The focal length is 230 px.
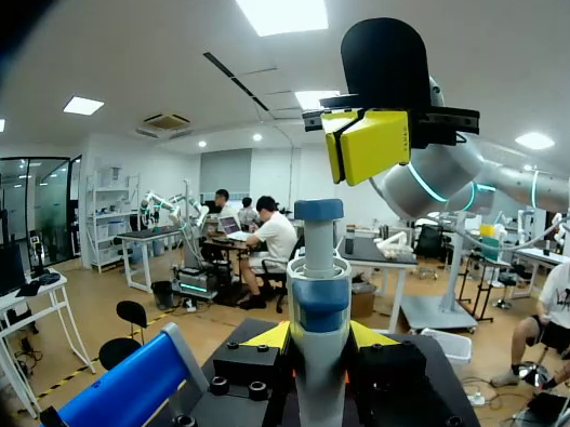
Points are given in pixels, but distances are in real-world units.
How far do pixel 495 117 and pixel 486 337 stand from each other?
113.66 inches

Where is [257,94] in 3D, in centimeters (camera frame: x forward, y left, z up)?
(284.8, 41.5, 163.5)

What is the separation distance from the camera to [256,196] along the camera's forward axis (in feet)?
19.10

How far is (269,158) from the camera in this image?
5692 millimetres

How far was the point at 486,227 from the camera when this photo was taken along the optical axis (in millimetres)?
3219

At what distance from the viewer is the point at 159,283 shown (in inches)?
90.69

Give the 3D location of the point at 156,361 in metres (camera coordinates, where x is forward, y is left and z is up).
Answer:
(0.199, 0.162, -0.166)

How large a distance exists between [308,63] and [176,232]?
267.8 centimetres

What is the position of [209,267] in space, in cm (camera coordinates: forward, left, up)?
(276.2, 97.8, -66.2)

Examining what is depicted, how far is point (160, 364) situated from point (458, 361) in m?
1.61

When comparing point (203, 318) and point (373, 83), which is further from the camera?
point (203, 318)

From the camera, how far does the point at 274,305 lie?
248.1 centimetres

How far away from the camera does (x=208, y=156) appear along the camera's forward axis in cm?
615.5

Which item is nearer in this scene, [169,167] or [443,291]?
[443,291]

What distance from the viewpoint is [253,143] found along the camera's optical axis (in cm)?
526.0

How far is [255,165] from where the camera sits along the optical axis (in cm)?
581.0

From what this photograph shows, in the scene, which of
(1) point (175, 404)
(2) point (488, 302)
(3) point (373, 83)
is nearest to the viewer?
(3) point (373, 83)

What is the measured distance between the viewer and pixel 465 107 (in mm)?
2103

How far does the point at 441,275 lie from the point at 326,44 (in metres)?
4.06

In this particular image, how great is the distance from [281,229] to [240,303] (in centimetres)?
95.6

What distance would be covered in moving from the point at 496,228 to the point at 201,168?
280.45 inches

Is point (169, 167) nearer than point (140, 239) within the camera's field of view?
No

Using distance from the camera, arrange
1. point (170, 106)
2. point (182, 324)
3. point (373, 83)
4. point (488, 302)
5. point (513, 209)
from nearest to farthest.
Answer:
point (373, 83)
point (182, 324)
point (488, 302)
point (170, 106)
point (513, 209)
